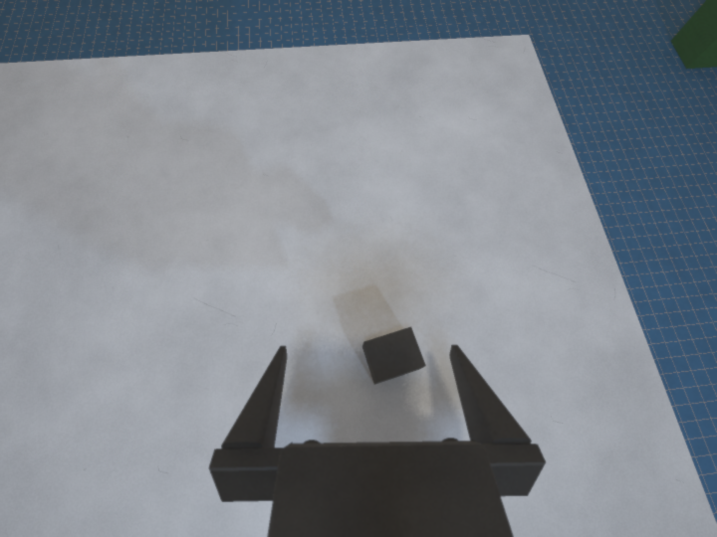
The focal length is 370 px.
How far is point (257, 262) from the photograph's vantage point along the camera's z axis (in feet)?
0.684

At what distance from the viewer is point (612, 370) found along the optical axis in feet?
0.633

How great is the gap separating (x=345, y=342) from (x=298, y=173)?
0.108 m

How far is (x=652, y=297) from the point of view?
39.98 inches

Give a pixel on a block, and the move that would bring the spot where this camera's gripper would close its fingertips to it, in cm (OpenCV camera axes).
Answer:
[392,355], offset (1.2, 1.0, 3.6)

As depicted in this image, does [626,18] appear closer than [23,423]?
No

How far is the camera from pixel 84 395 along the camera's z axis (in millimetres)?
181

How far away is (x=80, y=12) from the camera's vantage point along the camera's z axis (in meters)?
1.341

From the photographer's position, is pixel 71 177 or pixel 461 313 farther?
pixel 71 177

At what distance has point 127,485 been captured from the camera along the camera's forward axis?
168mm

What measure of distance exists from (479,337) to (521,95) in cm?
17.5

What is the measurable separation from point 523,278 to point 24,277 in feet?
0.899

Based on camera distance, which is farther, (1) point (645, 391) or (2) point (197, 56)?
(2) point (197, 56)

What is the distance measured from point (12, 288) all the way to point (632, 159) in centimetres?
148.4

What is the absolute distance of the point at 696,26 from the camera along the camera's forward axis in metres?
1.276

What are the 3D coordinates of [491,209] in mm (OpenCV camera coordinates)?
(80, -36, 225)

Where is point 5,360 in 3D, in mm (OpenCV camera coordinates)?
(-177, 46, 186)

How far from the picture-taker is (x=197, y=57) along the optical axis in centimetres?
26.2
